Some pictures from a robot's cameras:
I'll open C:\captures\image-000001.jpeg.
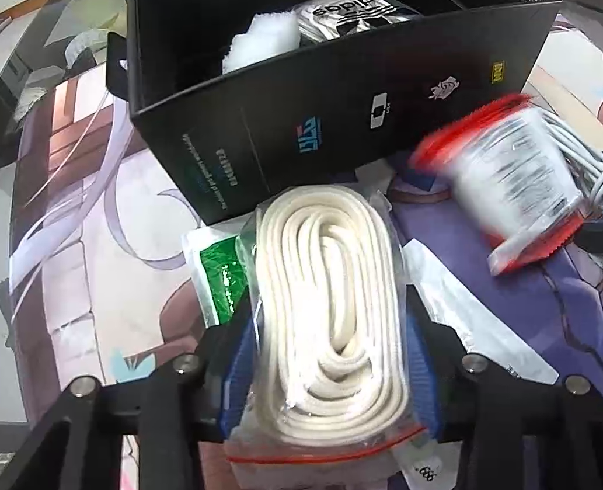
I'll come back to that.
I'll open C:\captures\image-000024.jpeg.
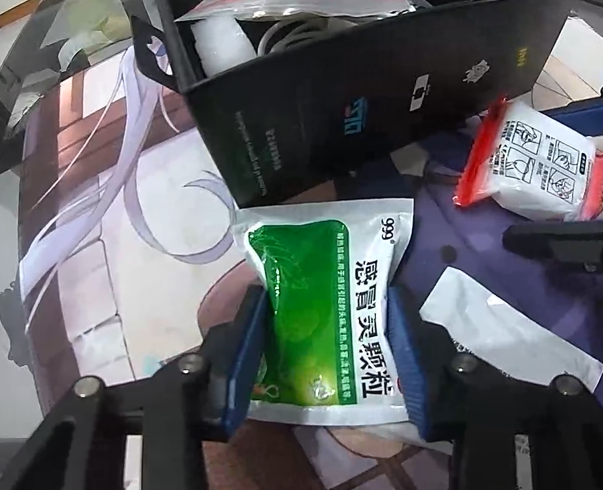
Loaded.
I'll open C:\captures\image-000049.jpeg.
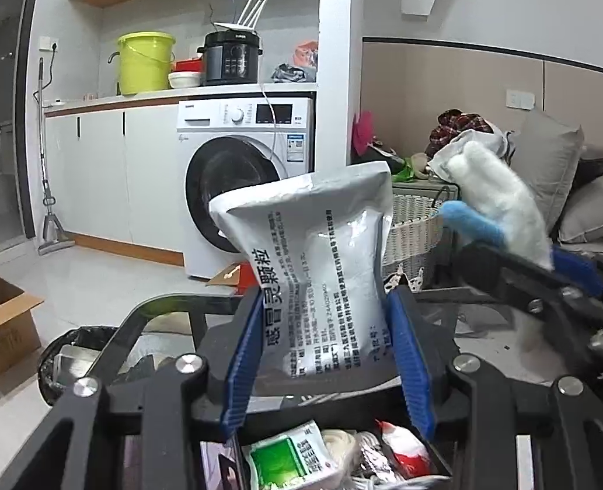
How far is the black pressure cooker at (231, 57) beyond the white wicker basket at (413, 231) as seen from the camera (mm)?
Along the depth axis, the black pressure cooker at (231, 57) lies beyond the white wicker basket at (413, 231) by 233 mm.

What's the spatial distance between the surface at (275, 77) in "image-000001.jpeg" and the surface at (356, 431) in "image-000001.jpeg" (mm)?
A string stretched from the surface at (275, 77) in "image-000001.jpeg" to the surface at (356, 431) in "image-000001.jpeg" would measure 108 mm.

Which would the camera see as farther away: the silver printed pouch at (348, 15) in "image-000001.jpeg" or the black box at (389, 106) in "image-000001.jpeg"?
Comparing the black box at (389, 106) in "image-000001.jpeg" and the silver printed pouch at (348, 15) in "image-000001.jpeg", the more distant object is the silver printed pouch.

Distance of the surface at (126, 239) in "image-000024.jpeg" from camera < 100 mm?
No.

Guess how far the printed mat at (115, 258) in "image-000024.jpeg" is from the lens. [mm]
The printed mat at (115, 258) in "image-000024.jpeg" lies at roughly 146 mm from the camera.

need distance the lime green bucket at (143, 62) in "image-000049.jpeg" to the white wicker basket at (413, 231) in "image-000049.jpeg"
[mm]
Measured in 3D, the distance from the lime green bucket at (143, 62) in "image-000049.jpeg" to the white wicker basket at (413, 231) in "image-000049.jpeg" is 1512 mm.

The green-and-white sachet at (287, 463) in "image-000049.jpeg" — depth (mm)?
The green-and-white sachet at (287, 463) in "image-000049.jpeg" has a depth from the camera of 242 mm.

